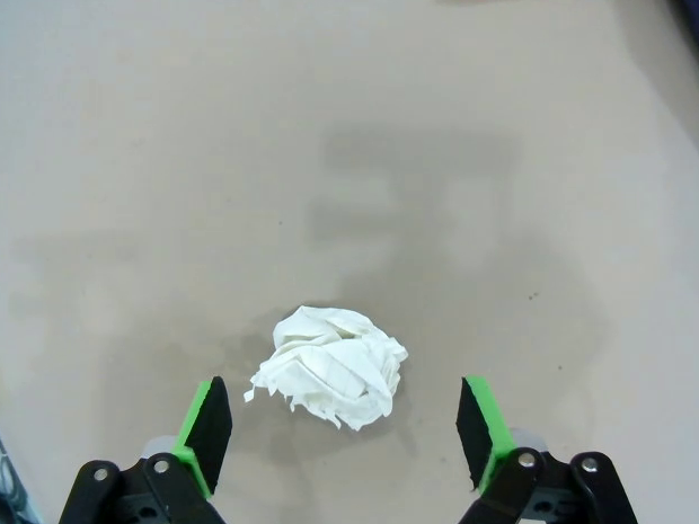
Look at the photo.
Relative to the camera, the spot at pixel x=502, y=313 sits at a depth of 16.3 cm.
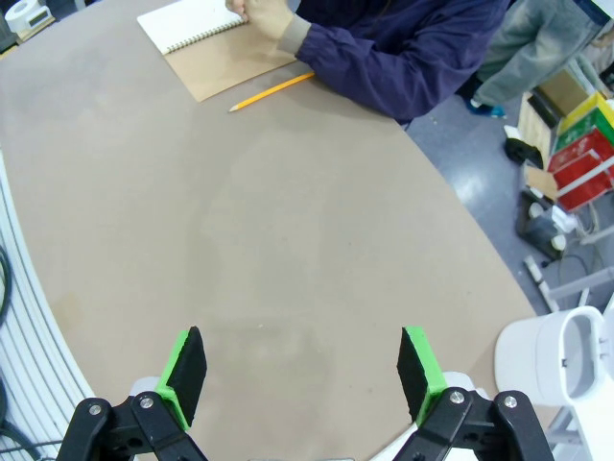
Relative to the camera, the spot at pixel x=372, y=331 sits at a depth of 43.5 cm.
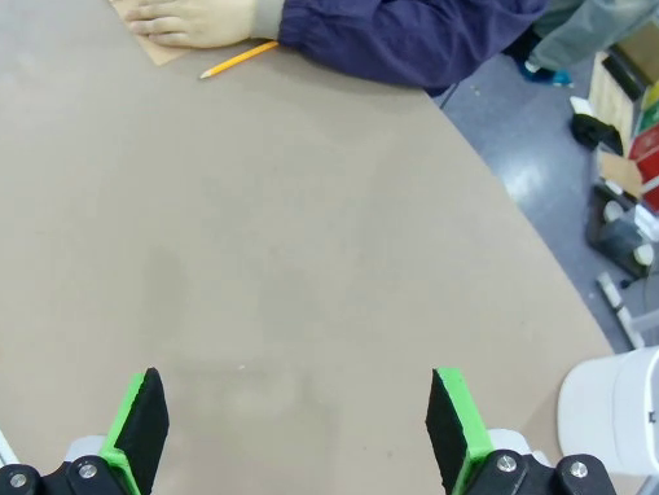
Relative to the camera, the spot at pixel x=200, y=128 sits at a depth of 47.0 cm.
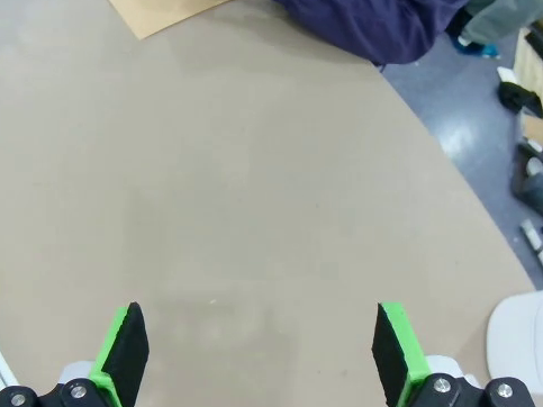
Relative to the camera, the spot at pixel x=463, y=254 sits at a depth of 48.7 cm.
